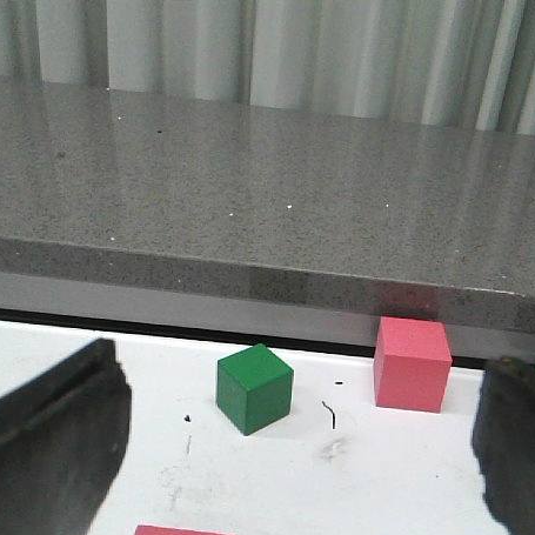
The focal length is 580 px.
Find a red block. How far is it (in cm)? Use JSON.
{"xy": [412, 358], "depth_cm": 50.6}
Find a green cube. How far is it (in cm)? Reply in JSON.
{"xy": [255, 381], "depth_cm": 47.6}
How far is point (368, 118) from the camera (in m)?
1.142
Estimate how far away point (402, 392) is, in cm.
52.4
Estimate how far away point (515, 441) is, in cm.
9.8
